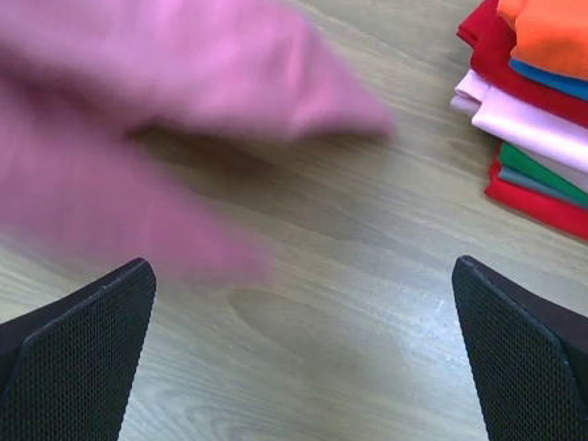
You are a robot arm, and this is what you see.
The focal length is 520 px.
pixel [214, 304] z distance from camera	32 cm
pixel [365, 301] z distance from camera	31 cm
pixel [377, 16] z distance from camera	35 cm
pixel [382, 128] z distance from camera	33 cm
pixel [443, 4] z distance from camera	35 cm
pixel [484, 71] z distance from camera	26 cm
